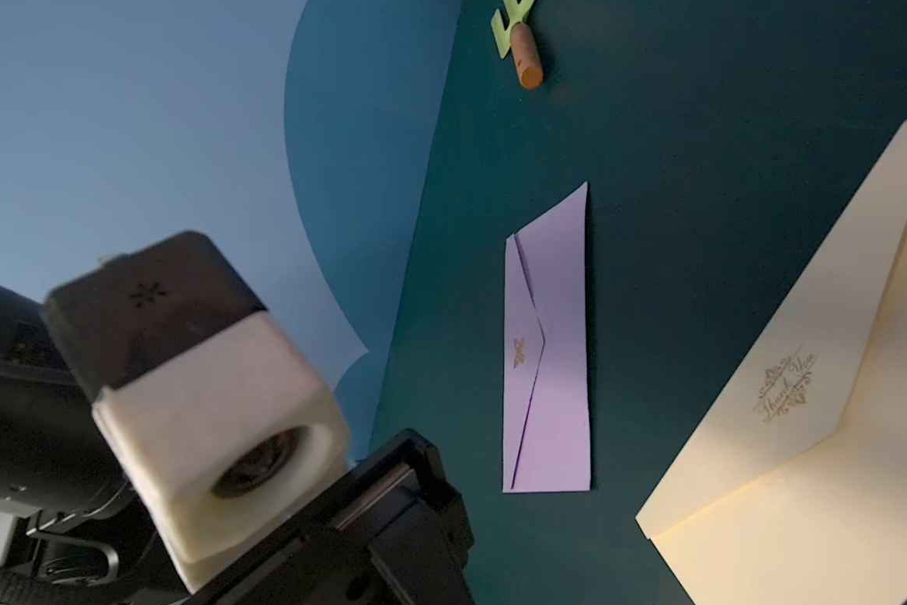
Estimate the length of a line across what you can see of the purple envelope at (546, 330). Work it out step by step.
Physical size ~ 21.7 cm
Edges: (546, 213), (546, 491)
Size in pixels = 491 - 213 = 278 px
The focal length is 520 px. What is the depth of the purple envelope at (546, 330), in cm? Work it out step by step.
Distance = focal length * physical size / size in pixels = 520 * 21.7 / 278 = 40.6 cm
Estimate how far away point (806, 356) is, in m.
0.242
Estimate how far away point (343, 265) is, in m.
0.723
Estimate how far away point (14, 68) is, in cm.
54.9
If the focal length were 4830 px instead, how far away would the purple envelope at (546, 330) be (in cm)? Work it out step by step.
Distance = focal length * physical size / size in pixels = 4830 * 21.7 / 278 = 377.0 cm
